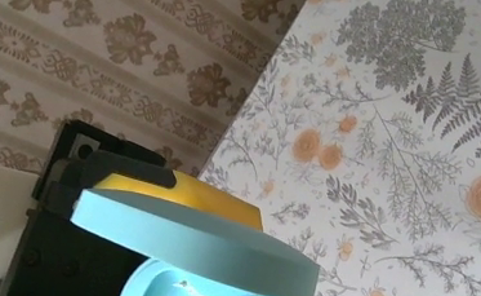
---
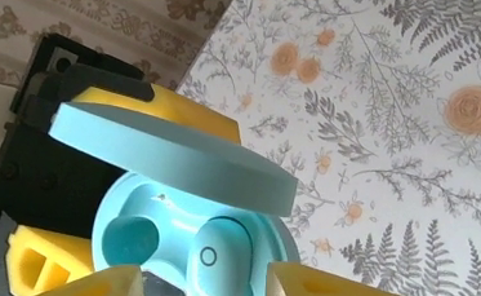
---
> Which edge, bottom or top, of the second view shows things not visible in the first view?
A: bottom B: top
A
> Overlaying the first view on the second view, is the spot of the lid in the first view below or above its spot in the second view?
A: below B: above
A
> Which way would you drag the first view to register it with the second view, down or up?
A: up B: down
A
